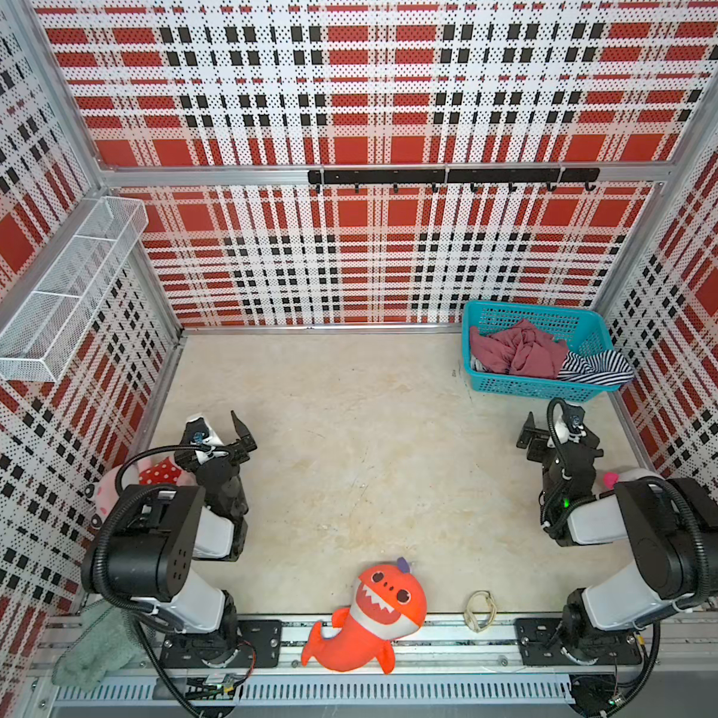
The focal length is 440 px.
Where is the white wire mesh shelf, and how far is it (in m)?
(38, 344), 0.698 m
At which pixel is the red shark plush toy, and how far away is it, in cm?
(392, 591), 72.2 cm
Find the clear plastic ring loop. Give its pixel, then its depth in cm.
(482, 592), 79.7 cm
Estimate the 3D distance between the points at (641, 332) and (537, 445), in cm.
46.6
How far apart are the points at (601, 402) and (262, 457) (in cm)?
82.0
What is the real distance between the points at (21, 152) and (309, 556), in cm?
86.8
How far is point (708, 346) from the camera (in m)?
0.85
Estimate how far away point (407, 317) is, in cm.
128.1
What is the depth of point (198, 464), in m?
0.80
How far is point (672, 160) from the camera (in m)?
0.90
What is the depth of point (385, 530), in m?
0.89
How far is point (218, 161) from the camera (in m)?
0.91
